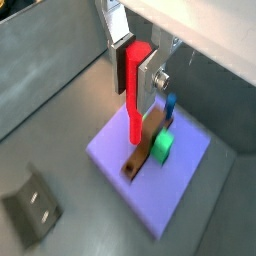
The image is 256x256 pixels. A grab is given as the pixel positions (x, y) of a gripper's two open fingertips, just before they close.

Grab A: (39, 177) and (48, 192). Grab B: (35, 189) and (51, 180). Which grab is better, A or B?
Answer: B

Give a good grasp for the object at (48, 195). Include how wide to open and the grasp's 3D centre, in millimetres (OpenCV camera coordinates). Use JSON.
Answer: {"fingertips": [[41, 196], [53, 183]], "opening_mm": 33, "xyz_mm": [-195, 116, 388]}

